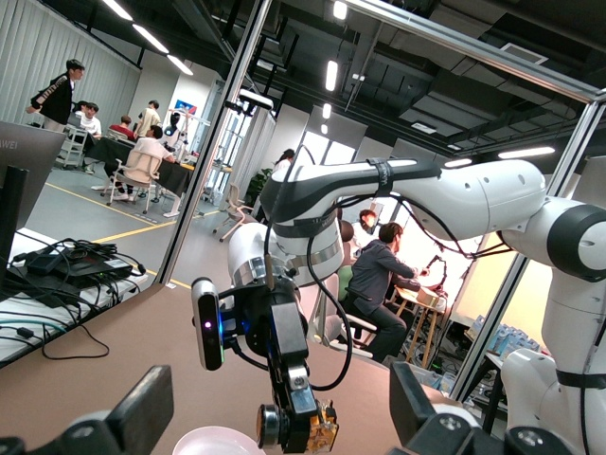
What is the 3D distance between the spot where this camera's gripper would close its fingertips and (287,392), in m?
0.254

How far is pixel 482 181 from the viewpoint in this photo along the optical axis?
50.8 centimetres

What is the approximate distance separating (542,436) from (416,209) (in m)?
0.448

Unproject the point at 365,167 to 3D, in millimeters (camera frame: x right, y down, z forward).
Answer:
(82, -88, 503)

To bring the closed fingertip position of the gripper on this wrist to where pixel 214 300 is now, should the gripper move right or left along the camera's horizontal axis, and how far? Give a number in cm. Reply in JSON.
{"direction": "left", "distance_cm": 9.6}

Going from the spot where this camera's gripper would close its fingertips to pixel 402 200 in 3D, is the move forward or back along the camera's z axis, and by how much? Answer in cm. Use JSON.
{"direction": "forward", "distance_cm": 35.2}

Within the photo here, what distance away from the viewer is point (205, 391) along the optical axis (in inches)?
35.12

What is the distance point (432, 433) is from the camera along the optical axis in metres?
0.100

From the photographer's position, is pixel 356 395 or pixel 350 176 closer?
pixel 350 176

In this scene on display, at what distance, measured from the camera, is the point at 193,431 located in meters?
0.725

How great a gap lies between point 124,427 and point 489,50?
4.955 ft

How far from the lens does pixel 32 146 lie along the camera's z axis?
3.325 ft

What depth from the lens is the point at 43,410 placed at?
2.176 ft

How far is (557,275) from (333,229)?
361mm

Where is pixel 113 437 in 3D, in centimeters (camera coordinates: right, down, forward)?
(-5.6, 6.0, 10.6)

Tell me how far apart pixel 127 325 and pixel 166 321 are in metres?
0.132

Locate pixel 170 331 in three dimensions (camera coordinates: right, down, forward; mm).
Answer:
(-409, 302, 1106)

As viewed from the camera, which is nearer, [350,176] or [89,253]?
[350,176]

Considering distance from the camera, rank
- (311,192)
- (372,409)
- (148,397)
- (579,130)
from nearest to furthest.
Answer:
(148,397), (311,192), (372,409), (579,130)

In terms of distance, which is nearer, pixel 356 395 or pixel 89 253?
pixel 356 395

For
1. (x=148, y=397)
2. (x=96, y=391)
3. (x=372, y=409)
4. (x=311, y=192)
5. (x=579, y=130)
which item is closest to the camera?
(x=148, y=397)

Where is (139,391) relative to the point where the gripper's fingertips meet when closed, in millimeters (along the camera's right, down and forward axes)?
(-47, -7, -38)

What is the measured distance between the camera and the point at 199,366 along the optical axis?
984 mm

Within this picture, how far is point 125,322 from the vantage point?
1.057 m

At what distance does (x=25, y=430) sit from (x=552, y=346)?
891 millimetres

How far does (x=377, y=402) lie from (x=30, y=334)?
97.4 centimetres

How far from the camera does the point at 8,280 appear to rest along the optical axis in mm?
1008
